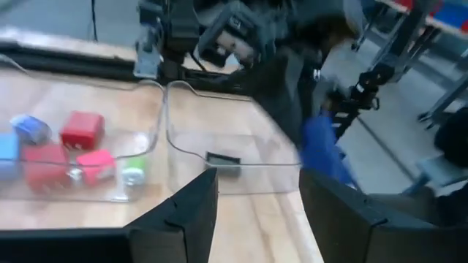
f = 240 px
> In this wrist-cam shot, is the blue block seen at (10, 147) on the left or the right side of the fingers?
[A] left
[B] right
A
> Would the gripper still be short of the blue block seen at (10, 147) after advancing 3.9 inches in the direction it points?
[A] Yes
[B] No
A
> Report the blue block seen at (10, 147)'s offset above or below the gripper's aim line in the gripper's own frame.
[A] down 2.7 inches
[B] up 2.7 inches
A
